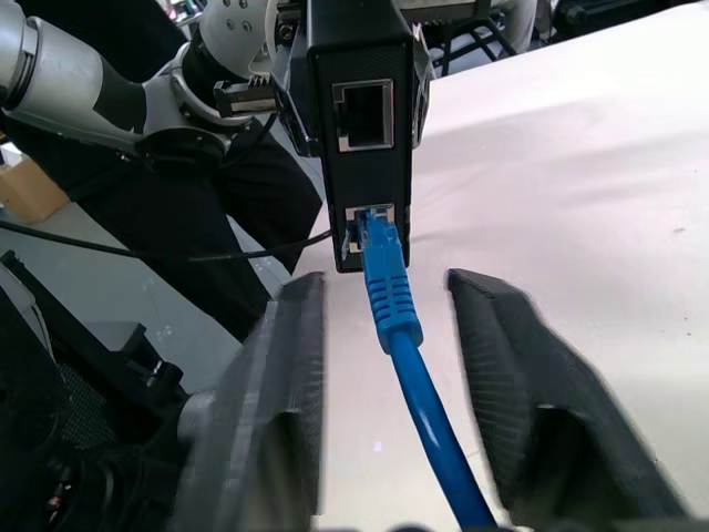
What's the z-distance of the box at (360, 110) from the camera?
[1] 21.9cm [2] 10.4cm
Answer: [2] 10.4cm
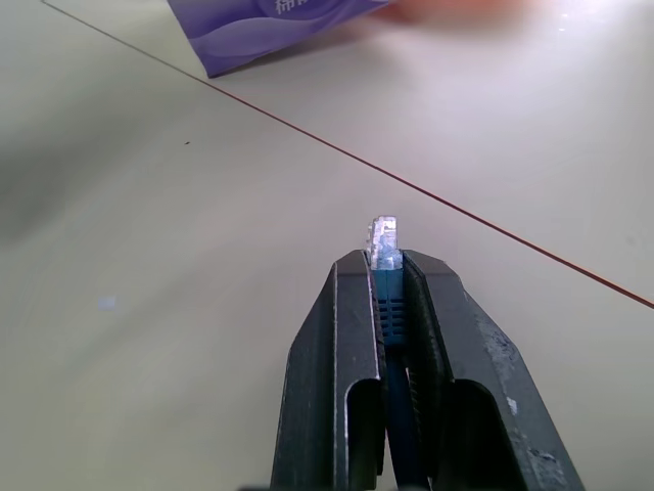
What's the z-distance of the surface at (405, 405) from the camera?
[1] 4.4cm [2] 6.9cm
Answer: [2] 6.9cm
